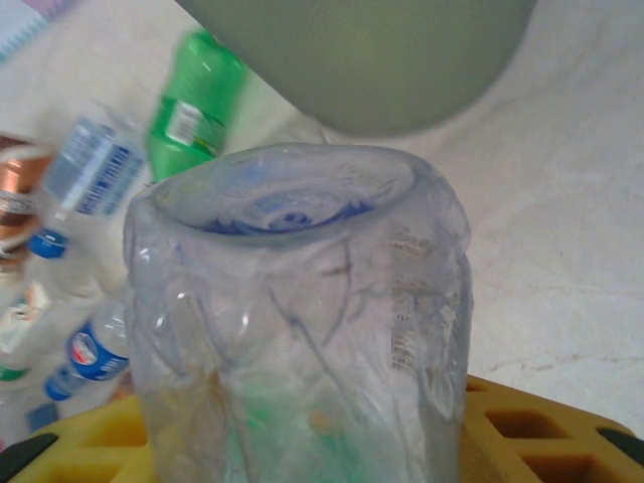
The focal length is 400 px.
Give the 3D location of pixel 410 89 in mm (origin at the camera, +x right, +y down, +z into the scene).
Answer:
(55, -91, 232)

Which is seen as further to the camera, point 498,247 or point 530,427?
point 498,247

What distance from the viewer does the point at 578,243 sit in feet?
0.887

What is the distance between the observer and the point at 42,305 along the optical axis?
34.5cm

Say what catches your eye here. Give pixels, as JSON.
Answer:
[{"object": "clear bottle", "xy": [302, 302]}]

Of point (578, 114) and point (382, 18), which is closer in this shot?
point (382, 18)

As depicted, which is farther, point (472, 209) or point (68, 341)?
point (68, 341)

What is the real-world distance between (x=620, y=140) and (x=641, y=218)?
0.183ft

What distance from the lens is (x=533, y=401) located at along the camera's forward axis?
71mm

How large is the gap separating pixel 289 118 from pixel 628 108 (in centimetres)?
25.5

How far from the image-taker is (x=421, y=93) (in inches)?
9.52

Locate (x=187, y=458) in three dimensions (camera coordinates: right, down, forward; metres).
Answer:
(-0.021, 0.035, 0.064)

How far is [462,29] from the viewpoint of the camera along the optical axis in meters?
0.194

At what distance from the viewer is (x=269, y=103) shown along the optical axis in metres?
0.363

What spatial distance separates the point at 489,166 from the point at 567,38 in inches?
4.24

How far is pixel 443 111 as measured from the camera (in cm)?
28.4

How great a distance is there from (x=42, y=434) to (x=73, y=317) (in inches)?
13.63

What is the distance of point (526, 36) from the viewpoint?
0.296 metres
